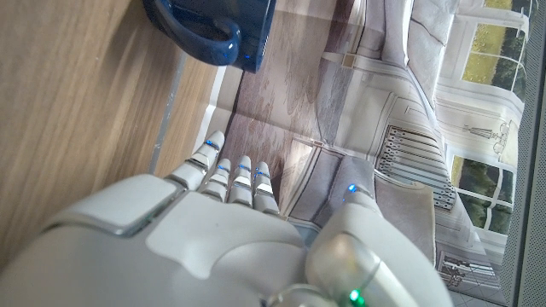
Question: Which of the surface at (413, 60) and the surface at (65, 99) is at the greater distance from the camera?
Answer: The surface at (413, 60)

Question: Compute the depth of the surface at (241, 124) in camera coordinates. I need it in inches.
Answer: 16.5 inches

Question: In this picture, how far from the camera is the surface at (429, 234)? I need it in inches.
Answer: 17.5 inches

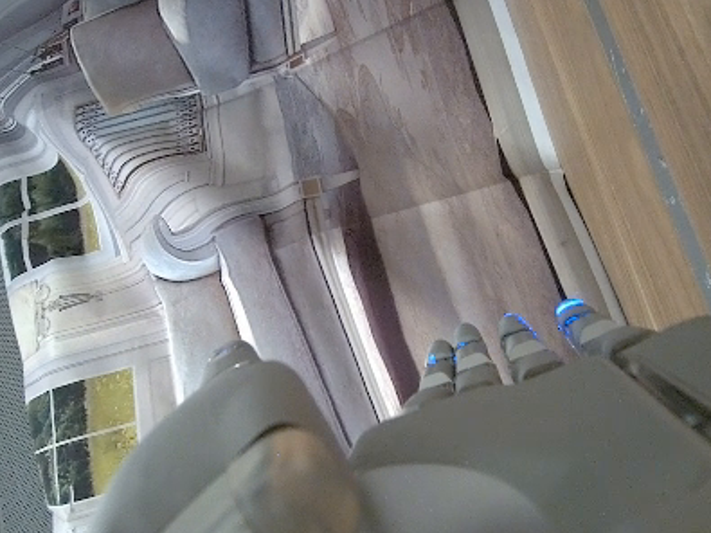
Question: Which of the surface at (668, 243) and the surface at (546, 227) is at the greater distance from the camera?
Answer: The surface at (546, 227)

Question: Compute the depth of the surface at (216, 47) in camera coordinates. I need it in inches.
Answer: 22.5 inches

Question: In this picture, how far from the camera is the surface at (575, 186)? I need it in inches.
Answer: 16.6 inches

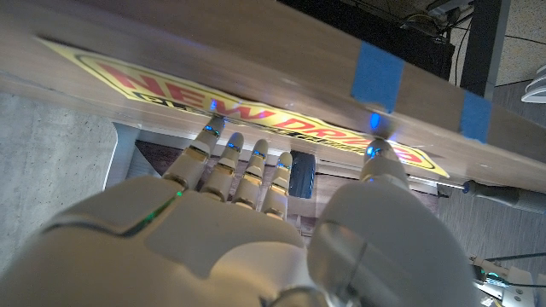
Question: Which of the surface at (460, 141) and the surface at (274, 37) is at the greater distance from the camera?
Answer: The surface at (460, 141)

Question: Compute the depth of the surface at (454, 205) in camera coordinates. I need it in inches.
Answer: 67.5 inches

Question: In this picture, how far from the camera is the surface at (123, 141)? I need it in inches.
Answer: 24.4 inches

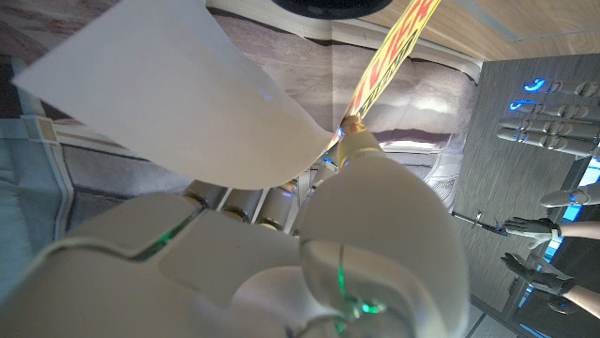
Question: Which of the surface at (479, 105) and the surface at (124, 170) is at the greater distance from the camera?
Answer: The surface at (479, 105)

Question: Compute the depth of the surface at (397, 16) in camera coordinates. I need it in inches.
Answer: 16.2 inches

Question: In this picture, how far from the camera is the surface at (217, 19)? I need it in inches.
Answer: 12.3 inches

